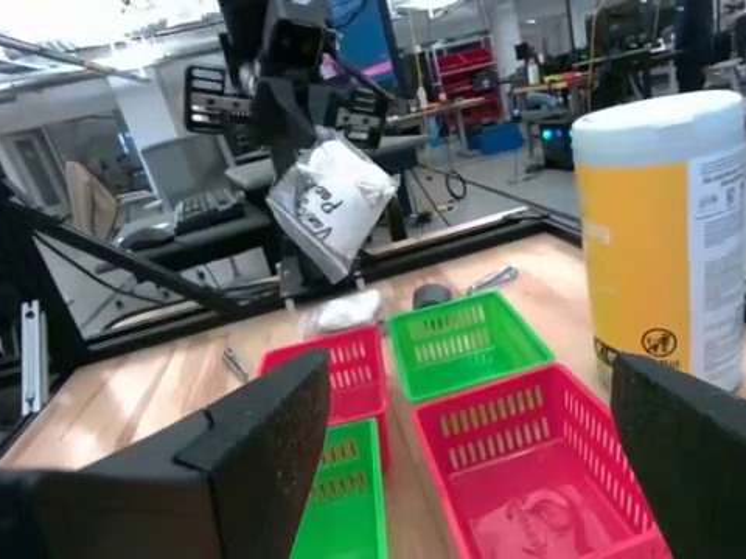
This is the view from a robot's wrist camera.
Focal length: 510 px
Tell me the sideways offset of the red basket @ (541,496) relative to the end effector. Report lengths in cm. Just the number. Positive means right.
+7
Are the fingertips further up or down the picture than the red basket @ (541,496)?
up
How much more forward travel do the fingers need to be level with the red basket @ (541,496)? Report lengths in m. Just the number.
0.16
